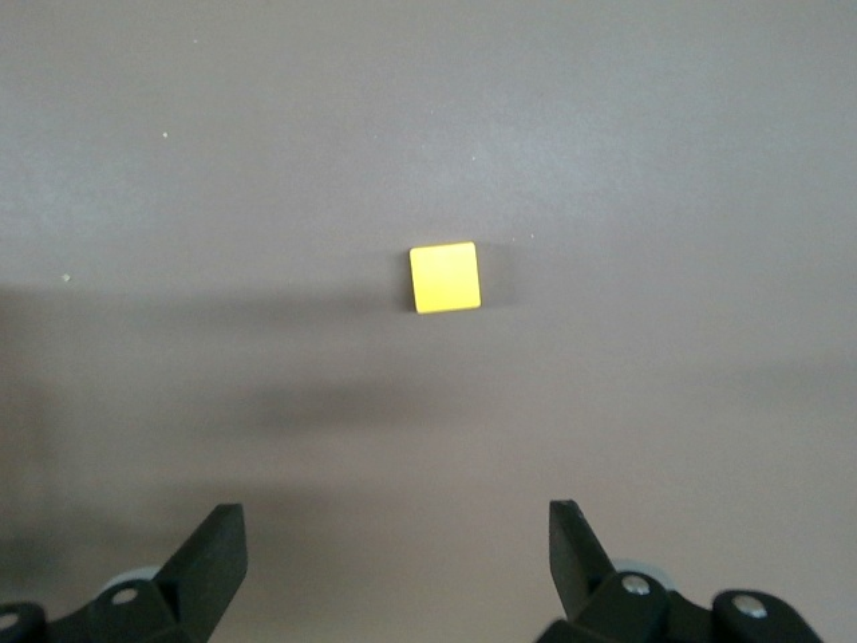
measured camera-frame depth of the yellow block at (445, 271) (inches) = 15.5
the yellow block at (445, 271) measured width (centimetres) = 5.0
